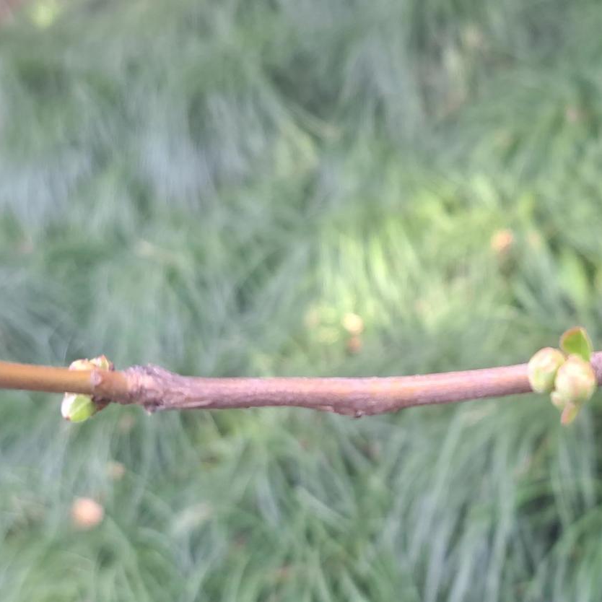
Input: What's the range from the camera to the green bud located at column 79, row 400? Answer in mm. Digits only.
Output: 121
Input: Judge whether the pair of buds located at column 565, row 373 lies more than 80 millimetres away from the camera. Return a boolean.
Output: true
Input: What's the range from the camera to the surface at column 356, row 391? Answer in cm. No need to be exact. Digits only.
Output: 12
